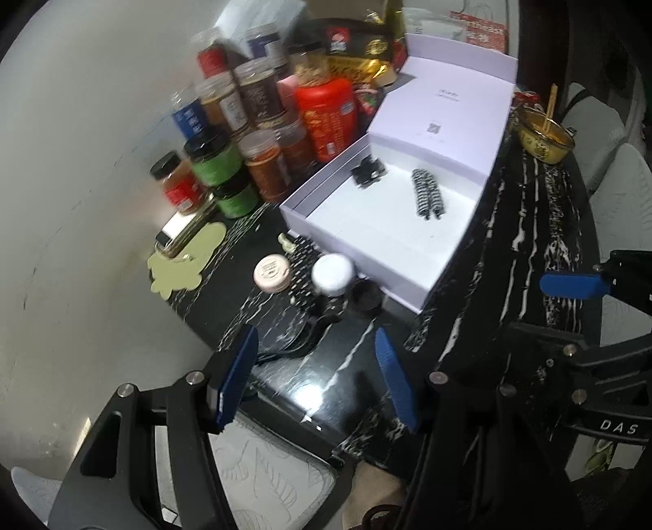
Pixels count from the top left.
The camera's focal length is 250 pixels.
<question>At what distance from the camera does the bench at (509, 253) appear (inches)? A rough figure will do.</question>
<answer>11</answer>
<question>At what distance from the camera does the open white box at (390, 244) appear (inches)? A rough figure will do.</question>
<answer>13</answer>
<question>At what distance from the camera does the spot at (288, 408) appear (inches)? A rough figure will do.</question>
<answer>10</answer>
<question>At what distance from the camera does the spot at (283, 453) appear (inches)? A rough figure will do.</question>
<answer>17</answer>
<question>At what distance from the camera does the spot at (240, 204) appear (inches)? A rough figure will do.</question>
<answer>16</answer>
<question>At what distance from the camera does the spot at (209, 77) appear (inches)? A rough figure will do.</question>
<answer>11</answer>
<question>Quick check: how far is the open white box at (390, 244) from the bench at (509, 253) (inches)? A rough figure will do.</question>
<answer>7</answer>
